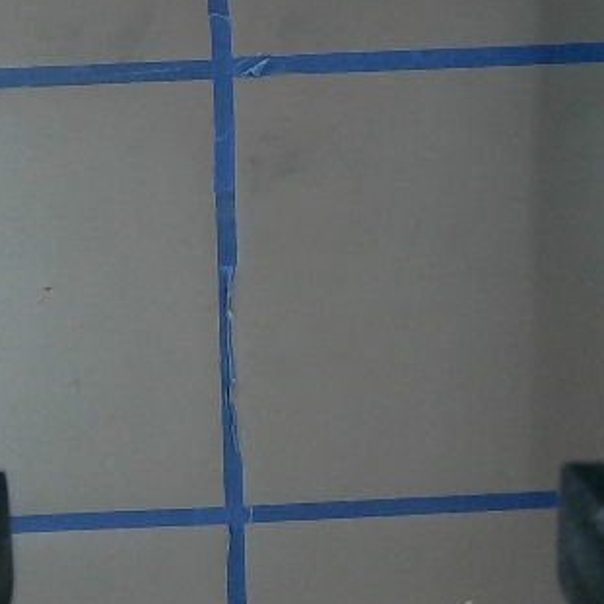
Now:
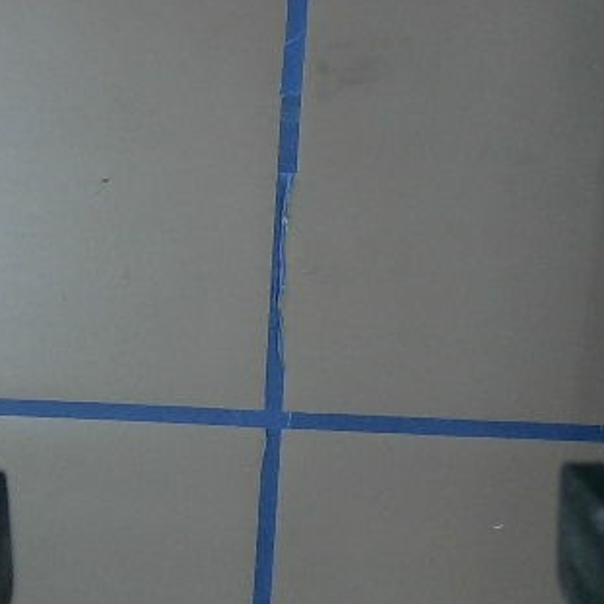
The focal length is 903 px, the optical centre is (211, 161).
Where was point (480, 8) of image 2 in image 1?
[399, 94]
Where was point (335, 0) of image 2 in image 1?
[259, 97]
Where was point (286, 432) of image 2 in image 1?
[249, 526]
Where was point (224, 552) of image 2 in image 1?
out of view
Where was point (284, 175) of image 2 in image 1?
[225, 269]
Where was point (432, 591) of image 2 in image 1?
out of view
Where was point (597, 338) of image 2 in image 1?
[545, 405]
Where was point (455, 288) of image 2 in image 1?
[402, 367]
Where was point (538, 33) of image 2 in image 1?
[457, 114]
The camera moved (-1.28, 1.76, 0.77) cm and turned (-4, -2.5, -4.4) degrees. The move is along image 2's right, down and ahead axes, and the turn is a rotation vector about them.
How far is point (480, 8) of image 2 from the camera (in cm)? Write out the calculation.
Match in image 1: (399, 94)
Lens distortion: small
Corrected for the turn = (399, 94) rotated by (4, 2.5, 4.4) degrees = (449, 46)
Disparity in y = 46 − 8 = 38 px
Pixels from centre = 46 − 161 = -115 px
Depth = (focal length × move down − pixels from centre × move ahead) ÷ disparity = (903 × 1.76 − (-115) × 0.77) ÷ 38 = (1589.28 − (-88.55)) ÷ 38 = 1677.83 ÷ 38 = 44.2 cm
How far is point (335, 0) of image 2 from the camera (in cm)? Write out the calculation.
Match in image 1: (259, 97)
Lens distortion: small
Corrected for the turn = (259, 97) rotated by (4, 2.5, 4.4) degrees = (306, 38)
Disparity in y = 38 − 0 = 38 px
Pixels from centre = 38 − 161 = -123 px
Depth = (focal length × move down − pixels from centre × move ahead) ÷ disparity = (903 × 1.76 − (-123) × 0.77) ÷ 38 = (1589.28 − (-94.71)) ÷ 38 = 1683.99 ÷ 38 = 44.3 cm
